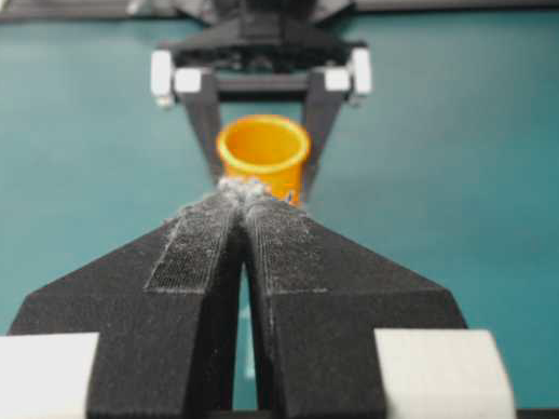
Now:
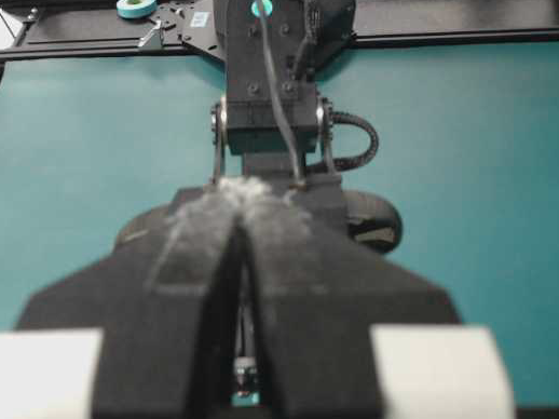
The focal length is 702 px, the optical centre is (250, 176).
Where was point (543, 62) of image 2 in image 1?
[547, 31]
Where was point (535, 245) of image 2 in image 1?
[539, 220]
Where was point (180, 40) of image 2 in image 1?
[172, 5]
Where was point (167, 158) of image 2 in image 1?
[159, 126]
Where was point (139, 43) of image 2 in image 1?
[130, 6]
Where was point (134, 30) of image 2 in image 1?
out of view
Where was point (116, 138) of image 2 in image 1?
[105, 105]
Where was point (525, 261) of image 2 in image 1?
[528, 236]
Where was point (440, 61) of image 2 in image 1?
[442, 29]
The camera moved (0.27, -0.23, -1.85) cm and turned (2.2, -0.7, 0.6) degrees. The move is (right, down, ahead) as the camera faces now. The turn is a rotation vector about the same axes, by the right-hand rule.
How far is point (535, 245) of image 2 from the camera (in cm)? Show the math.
In image 1: (539, 220)
Lens distortion: small
Without the rotation = (539, 220) rotated by (-2.2, 0.7, -0.6) degrees = (551, 244)
Disparity in x = 551 − 535 = 16 px
Pixels from centre = 551 − 250 = 301 px
Depth = (focal length × move right − pixels from centre × move ahead) / disparity = (702 × 0.27 − 301 × (-1.85)) / 16 = (189.54 − (-556.85)) / 16 = 746.39 / 16 = 46.6 cm
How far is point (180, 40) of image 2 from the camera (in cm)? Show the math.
In image 1: (172, 5)
Lens distortion: small
Without the rotation = (172, 5) rotated by (-2.2, 0.7, -0.6) degrees = (180, 34)
Disparity in y = 34 − 40 = -6 px, too small to triangulate
Depth by eye ≈ 71.5 cm
